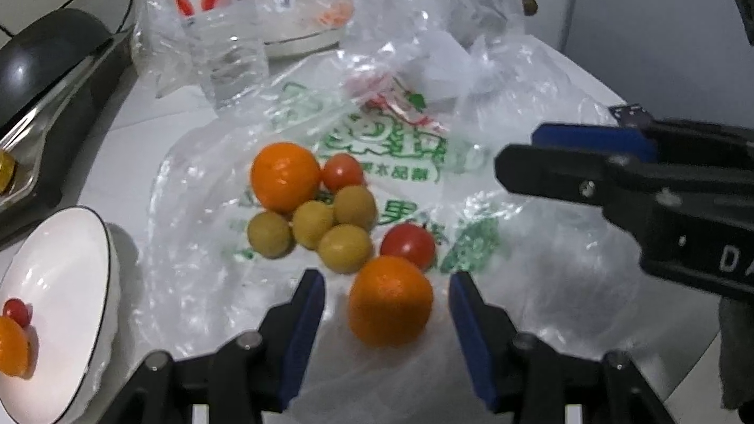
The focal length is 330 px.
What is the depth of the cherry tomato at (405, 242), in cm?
16.8
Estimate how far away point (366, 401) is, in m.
0.125
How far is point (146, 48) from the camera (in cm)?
27.9
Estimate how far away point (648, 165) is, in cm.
6.8
